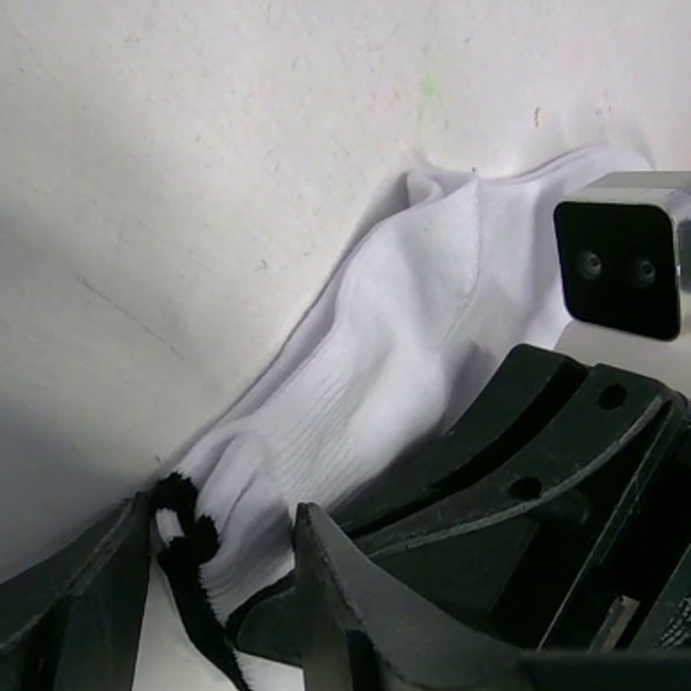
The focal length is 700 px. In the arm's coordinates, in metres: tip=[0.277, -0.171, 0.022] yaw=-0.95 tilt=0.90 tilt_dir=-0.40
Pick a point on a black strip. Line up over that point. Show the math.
Black strip: at (184, 556)
Spot straight below the gripper: (202, 505)
Offset right in the picture: about -0.007 m
Offset up in the picture: about -0.008 m
Picture right, in the arm's axes = (cos(yaw), sin(yaw)) = (cos(-0.95), sin(-0.95)) = (0.582, -0.813)
Picture up, in the arm's axes = (-sin(yaw), cos(yaw)) = (0.813, 0.582)
Move = offset right * picture right + offset up * picture up = -0.007 * (0.582, -0.813) + (-0.008) * (0.813, 0.582) = (-0.011, 0.001) m
Target = tip + move = (0.277, -0.171) + (-0.011, 0.001) = (0.266, -0.170) m
Distance to move = sqrt((-0.011)^2 + 0.001^2) = 0.011 m
Lined up to begin with (within 0.02 m)? 0.011 < 0.02, so yes
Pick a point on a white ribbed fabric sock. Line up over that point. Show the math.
White ribbed fabric sock: at (453, 284)
Spot straight below the gripper: (202, 505)
Offset right in the picture: about 0.100 m
Offset up in the picture: about 0.032 m
Picture right, in the arm's axes = (cos(yaw), sin(yaw)) = (cos(-0.95), sin(-0.95)) = (0.582, -0.813)
Picture up, in the arm's axes = (-sin(yaw), cos(yaw)) = (0.813, 0.582)
Move = offset right * picture right + offset up * picture up = 0.100 * (0.582, -0.813) + 0.032 * (0.813, 0.582) = (0.084, -0.063) m
Target = tip + move = (0.277, -0.171) + (0.084, -0.063) = (0.361, -0.234) m
Distance to move = sqrt(0.084^2 + (-0.063)^2) = 0.105 m
Lined up to begin with (within 0.02 m)? 0.105 >= 0.02, so no
